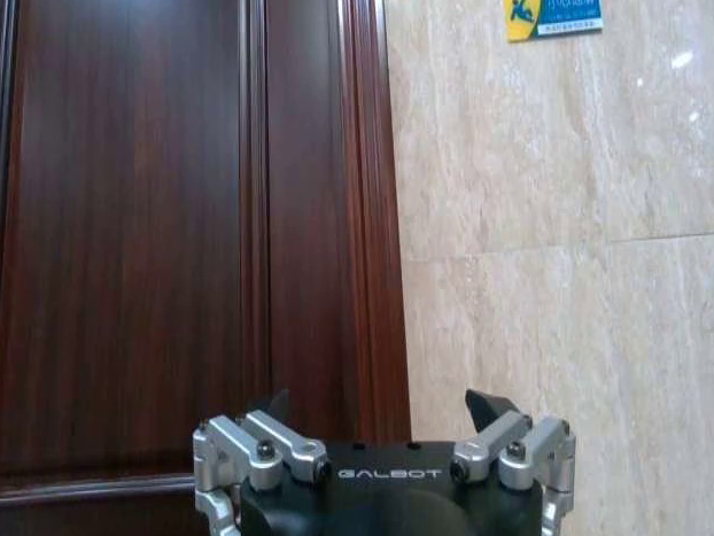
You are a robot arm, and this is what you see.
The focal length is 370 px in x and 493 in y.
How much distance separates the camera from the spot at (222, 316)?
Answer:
Close to 561 mm.
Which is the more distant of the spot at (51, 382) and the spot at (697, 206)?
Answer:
The spot at (51, 382) lies farther out.
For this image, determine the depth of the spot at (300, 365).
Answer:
Maybe 543 mm.
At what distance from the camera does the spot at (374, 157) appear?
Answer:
Its depth is about 455 mm.
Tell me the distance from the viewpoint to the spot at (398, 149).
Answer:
Around 474 mm.
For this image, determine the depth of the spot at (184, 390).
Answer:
Its depth is about 548 mm.
